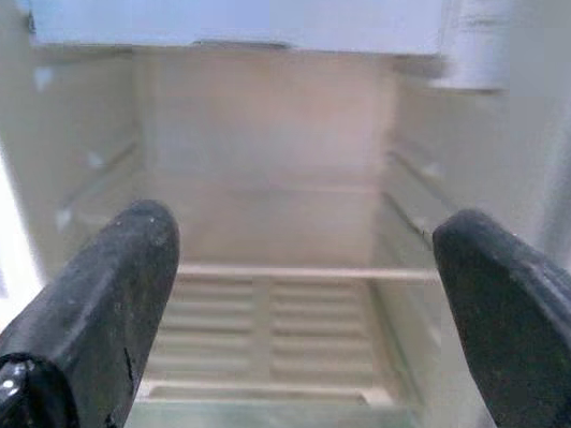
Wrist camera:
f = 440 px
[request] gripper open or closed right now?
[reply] Open, nothing held.
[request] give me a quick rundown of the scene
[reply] The camera is looking into what appears to be an empty fridge with pale interior walls. There's a white compartment across the top, ridges along the side walls and a slatted surface lower down. The image is a bit blurry, and there's no food in view.
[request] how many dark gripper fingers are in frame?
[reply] Two dark fingers are visible, one on each side.
[request] Where along the depth axis is the freezer box at (238, 1), counting from the camera? Reply in plain English.
[reply] Maybe 30.0 cm.
[request] How much farther from the camera is pixel (232, 340) than pixel (485, 247)? Reply in plain English.
[reply] I'd say 44.1 cm.
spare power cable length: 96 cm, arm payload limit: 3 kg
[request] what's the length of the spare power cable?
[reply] The spare power cable is 96 cm long.
[request] How far does pixel (305, 321) lie from the point of view of this shot? Reply in plain English.
[reply] Close to 56.4 cm.
[request] Which lies at a shorter distance from the camera: pixel (408, 178) or pixel (150, 35)? Reply in plain English.
[reply] Pixel (150, 35) is closer.
